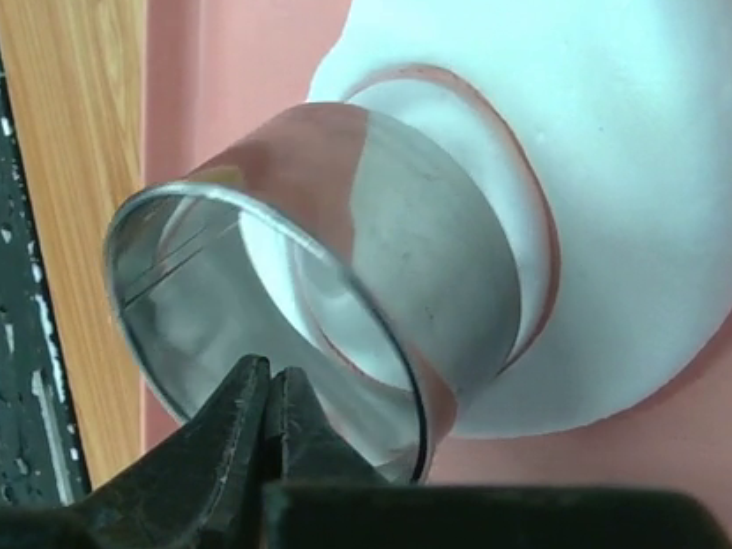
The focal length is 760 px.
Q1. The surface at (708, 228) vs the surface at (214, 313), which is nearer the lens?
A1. The surface at (708, 228)

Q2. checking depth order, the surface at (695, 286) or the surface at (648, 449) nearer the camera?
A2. The surface at (695, 286)

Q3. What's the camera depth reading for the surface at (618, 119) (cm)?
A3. 11.1 cm

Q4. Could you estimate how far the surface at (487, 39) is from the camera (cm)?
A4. 12.6 cm

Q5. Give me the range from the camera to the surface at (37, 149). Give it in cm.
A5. 26.6 cm

